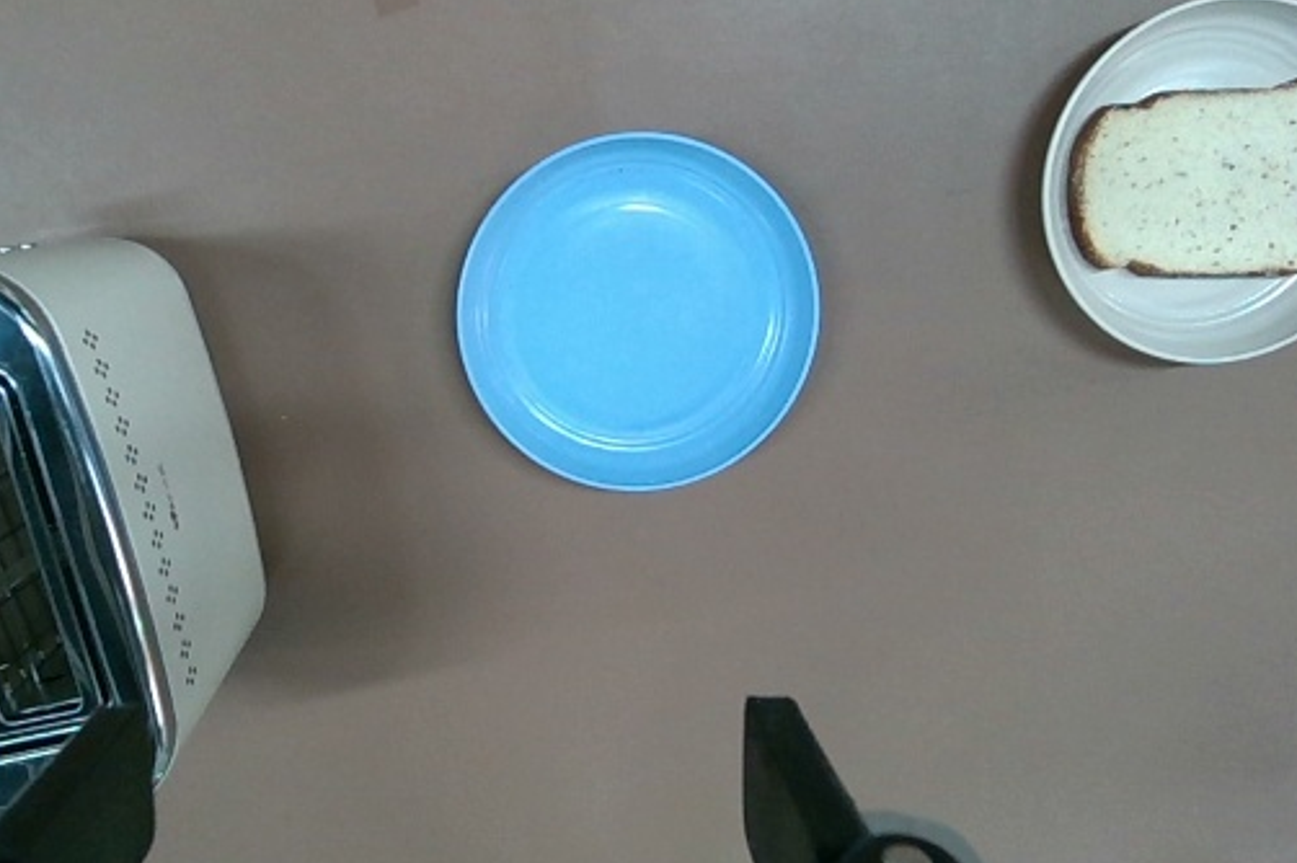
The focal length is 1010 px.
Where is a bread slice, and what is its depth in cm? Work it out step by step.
Location: (1194, 182)
Opposite edges: (1200, 91), (1200, 275)
Span in pixels = 275 - 91 = 184 px
Real span: about 10.0 cm
Depth = focal length * real span / span in pixels = 1010 * 10.0 / 184 = 54.9 cm
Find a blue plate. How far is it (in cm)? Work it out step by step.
Location: (639, 293)
Opposite edges: (458, 311), (817, 311)
Span in pixels = 817 - 458 = 359 px
Real span: about 19.9 cm
Depth = focal length * real span / span in pixels = 1010 * 19.9 / 359 = 56.0 cm
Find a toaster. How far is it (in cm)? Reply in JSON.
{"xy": [29, 394], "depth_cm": 39.7}
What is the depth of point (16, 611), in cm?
43.1
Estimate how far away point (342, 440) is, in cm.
58.7
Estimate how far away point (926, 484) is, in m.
0.591
